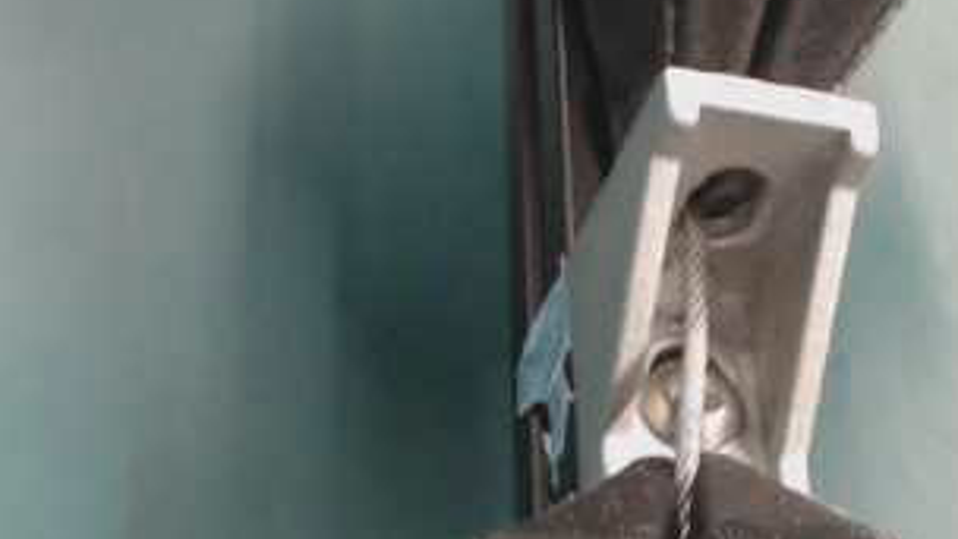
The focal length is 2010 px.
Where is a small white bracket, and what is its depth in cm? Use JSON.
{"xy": [764, 162], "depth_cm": 16.8}
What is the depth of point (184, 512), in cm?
20.0
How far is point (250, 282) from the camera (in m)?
0.218
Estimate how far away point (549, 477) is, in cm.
18.3
